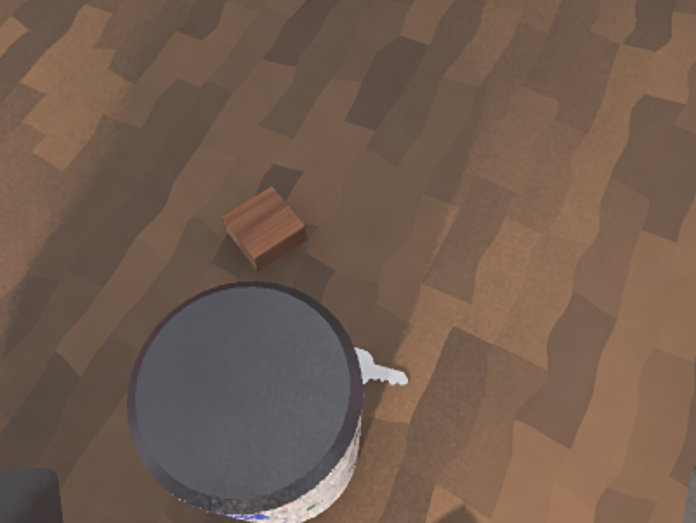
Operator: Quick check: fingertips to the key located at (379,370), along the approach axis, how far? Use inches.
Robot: Close to 7.3 in.
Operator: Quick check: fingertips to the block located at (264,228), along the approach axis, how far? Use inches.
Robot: Close to 8.7 in.
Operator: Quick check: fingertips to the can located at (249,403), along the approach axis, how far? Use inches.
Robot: Close to 3.0 in.
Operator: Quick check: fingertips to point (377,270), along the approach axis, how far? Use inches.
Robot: Close to 8.7 in.
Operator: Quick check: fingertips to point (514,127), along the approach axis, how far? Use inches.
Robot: Close to 10.7 in.
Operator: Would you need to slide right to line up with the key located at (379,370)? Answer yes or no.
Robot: yes
